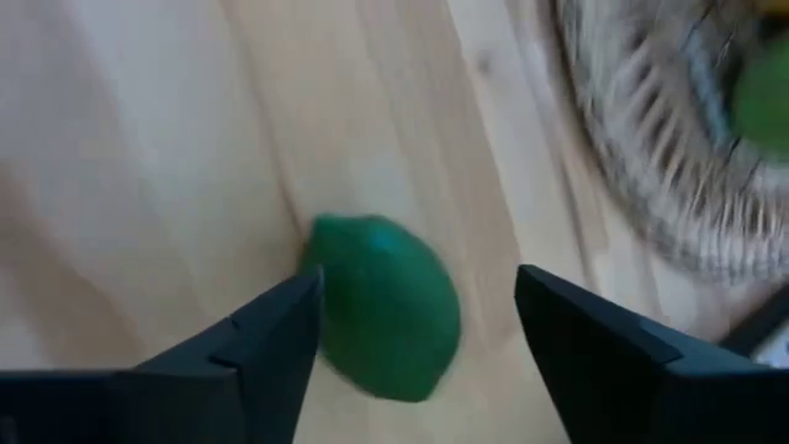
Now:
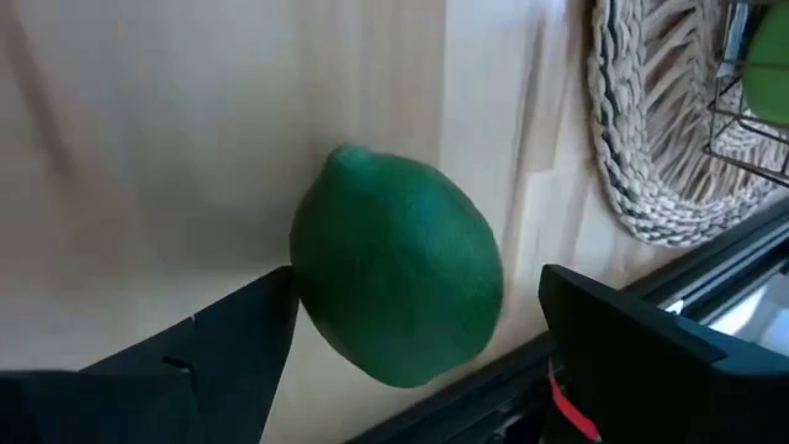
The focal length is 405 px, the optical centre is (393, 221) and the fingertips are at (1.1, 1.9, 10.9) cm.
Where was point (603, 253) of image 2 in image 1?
[689, 303]
